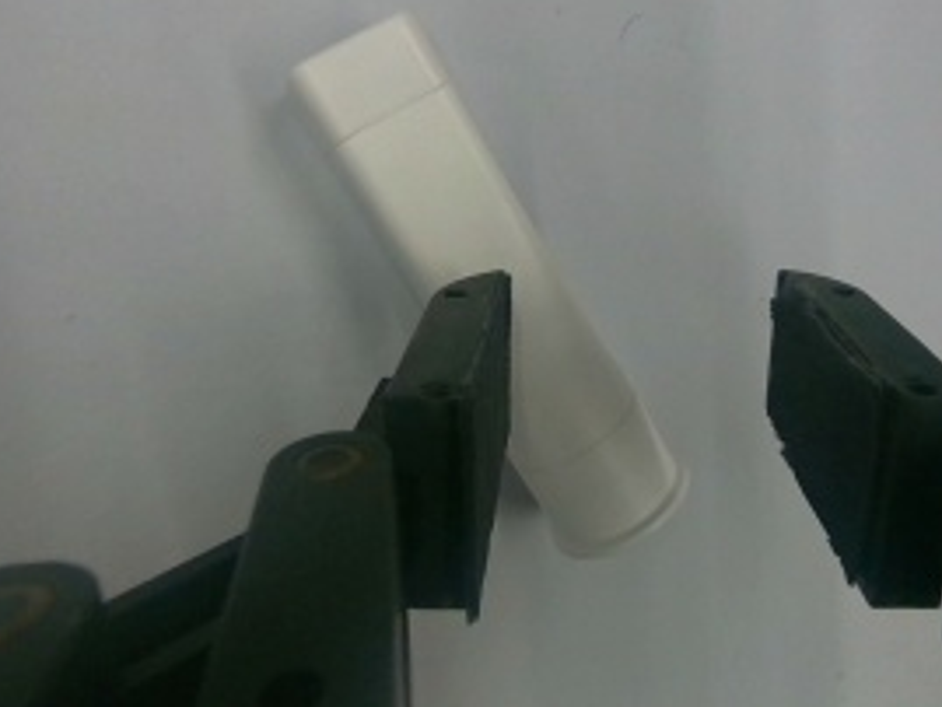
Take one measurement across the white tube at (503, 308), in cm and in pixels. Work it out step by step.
True size ≈ 8.3 cm
Opposite edges: (345, 40), (637, 534)
Size in pixels = √((637 − 345)² + (534 − 40)²) = 574 px
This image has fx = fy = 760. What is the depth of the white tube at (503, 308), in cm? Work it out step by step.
Distance from the camera = focal length × true size / size in pixels = 760 × 8.3 / 574 = 11.0 cm
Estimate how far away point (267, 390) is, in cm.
12.5
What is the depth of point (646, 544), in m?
0.156
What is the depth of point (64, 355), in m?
0.113
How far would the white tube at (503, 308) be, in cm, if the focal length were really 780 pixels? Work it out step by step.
Distance from the camera = focal length × true size / size in pixels = 780 × 8.3 / 574 = 11.3 cm
